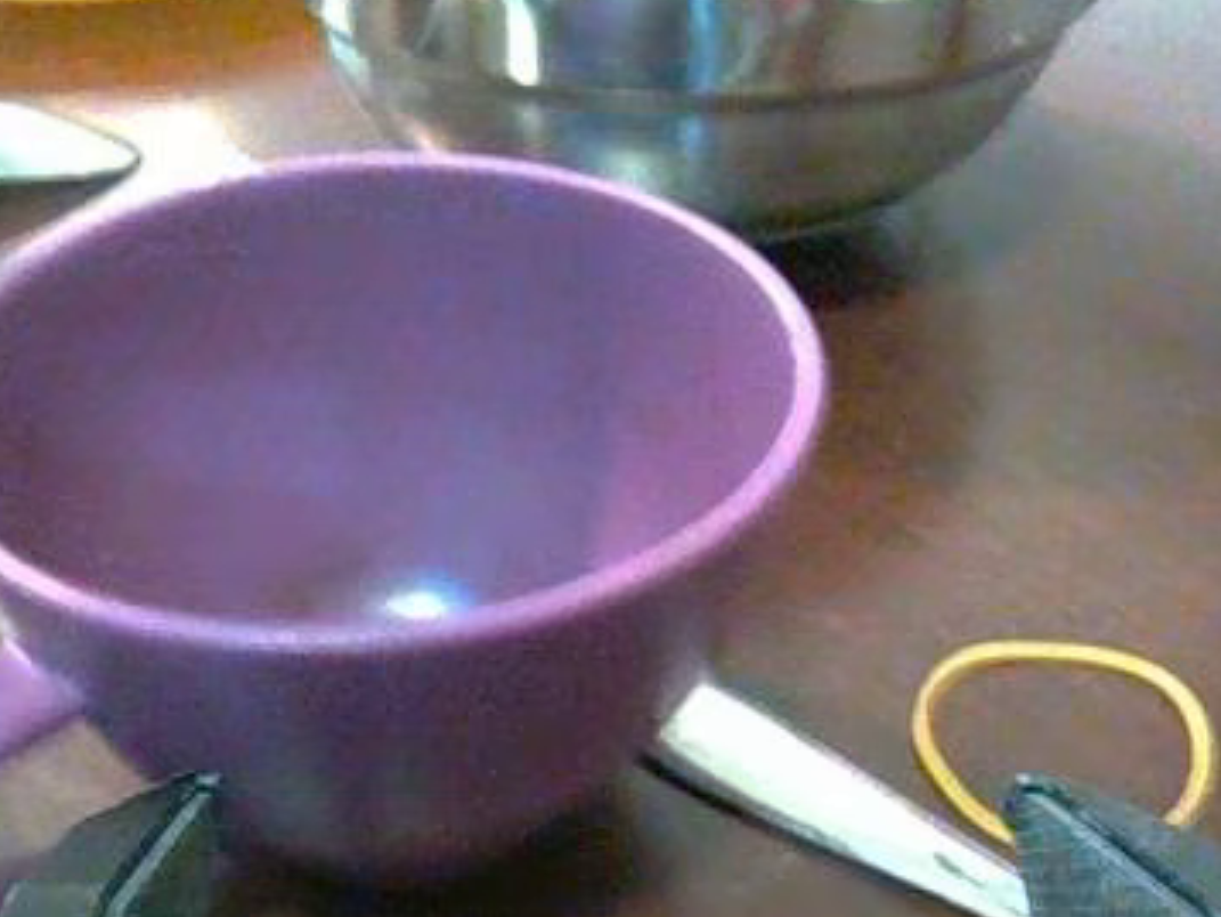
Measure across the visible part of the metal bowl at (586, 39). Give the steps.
Physical span ≈ 13.8 cm
Edges: (330, 39), (1058, 39)
Span in pixels = 1058 - 330 = 728 px
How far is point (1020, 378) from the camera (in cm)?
26.4
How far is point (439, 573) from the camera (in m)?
0.21
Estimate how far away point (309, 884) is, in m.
0.18
